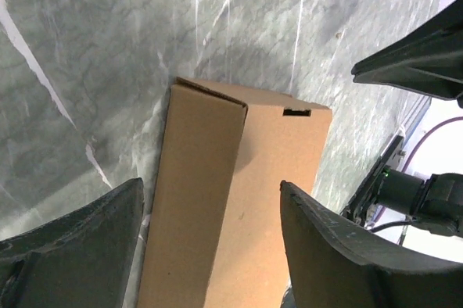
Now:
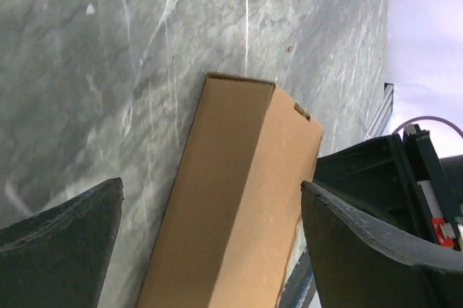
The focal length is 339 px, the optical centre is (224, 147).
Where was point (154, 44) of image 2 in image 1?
[217, 26]
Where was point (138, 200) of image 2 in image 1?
hidden
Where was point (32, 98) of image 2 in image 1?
[113, 71]
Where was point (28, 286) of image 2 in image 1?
on the gripper
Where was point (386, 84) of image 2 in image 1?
hidden
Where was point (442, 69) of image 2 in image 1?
out of view
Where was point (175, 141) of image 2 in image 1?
hidden
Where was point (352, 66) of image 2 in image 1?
hidden
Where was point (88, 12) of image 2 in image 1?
out of view
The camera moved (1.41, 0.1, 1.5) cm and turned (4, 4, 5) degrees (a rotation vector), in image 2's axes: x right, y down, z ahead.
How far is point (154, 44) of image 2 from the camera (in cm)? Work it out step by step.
Match in image 1: (217, 26)
Lens distortion: small
With the camera's turn undone = (217, 26) rotated by (-4, -4, -5) degrees = (184, 54)
Parallax in x = 184 - 154 = 30 px
Pixels from centre = 184 - 224 = -40 px
Depth = (focal length * move right - pixels from centre * move ahead) / parallax = (339 * 1.41 - (-40) * 1.5) / 30 = (477.99 - (-60)) / 30 = 537.99 / 30 = 17.9 cm
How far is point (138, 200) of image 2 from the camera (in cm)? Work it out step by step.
Match in image 1: hidden, so can't triangulate
Depth by eye ≈ 19.1 cm
